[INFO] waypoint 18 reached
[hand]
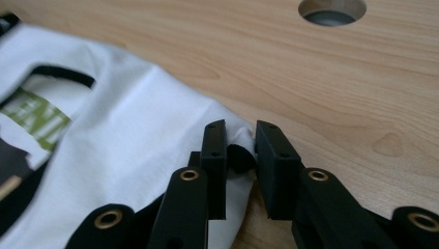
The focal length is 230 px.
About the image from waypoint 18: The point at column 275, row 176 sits seven centimetres from the camera.
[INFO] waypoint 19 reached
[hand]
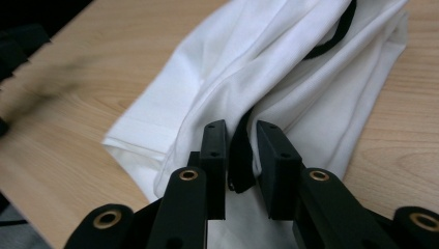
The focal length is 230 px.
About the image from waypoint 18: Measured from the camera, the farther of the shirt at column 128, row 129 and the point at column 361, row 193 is the shirt at column 128, row 129.
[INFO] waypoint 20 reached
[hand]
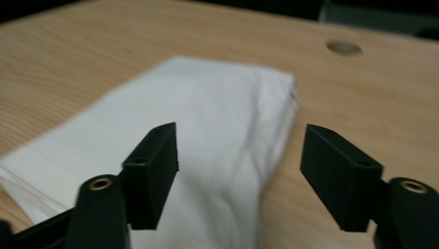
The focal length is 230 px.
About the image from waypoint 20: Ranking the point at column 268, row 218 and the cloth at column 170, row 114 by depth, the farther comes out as the cloth at column 170, row 114.
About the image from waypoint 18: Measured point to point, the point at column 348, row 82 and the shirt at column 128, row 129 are fourteen centimetres apart.
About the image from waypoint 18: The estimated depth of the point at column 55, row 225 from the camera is nine centimetres.
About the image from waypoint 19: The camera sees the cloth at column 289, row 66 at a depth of ten centimetres.
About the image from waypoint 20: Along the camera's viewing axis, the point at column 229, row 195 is twelve centimetres out.
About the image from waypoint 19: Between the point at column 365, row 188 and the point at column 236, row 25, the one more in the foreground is the point at column 365, row 188.
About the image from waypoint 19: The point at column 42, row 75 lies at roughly thirty-seven centimetres from the camera.
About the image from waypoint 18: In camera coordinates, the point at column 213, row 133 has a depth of nine centimetres.
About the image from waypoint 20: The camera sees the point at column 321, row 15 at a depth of one hundred fifty-eight centimetres.
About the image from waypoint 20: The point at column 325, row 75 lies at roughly twenty-seven centimetres from the camera.
